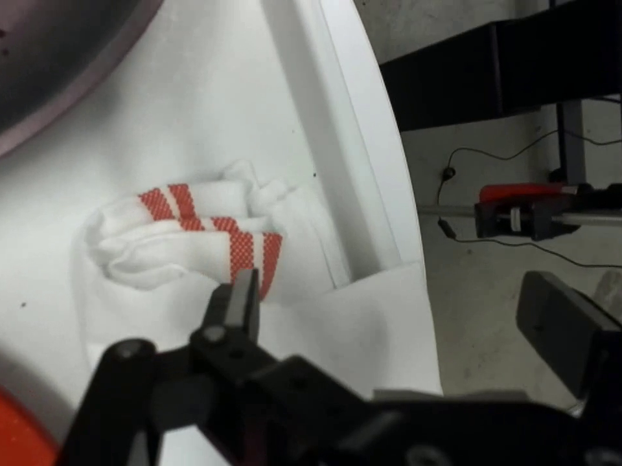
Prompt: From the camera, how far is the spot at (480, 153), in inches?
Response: Roughly 53 in from the viewpoint.

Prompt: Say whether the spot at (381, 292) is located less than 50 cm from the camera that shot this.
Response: Yes.

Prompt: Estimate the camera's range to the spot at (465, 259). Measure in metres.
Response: Depth: 1.37 m.

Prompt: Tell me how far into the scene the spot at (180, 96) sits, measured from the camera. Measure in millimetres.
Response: About 225 mm.

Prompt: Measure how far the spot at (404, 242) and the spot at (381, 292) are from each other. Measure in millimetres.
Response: Roughly 51 mm.

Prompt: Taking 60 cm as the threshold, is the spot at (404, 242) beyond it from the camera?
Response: No.

